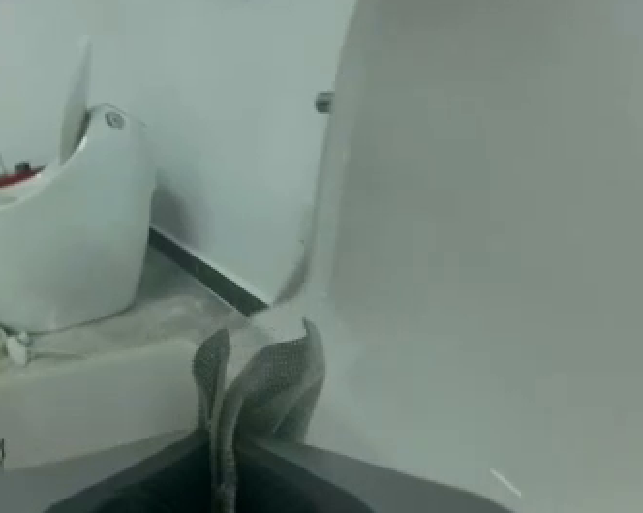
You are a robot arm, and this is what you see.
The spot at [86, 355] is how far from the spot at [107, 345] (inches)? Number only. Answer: 2.7
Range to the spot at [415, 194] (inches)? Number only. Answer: 6.6
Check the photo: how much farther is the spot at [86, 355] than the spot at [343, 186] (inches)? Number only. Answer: 15.3
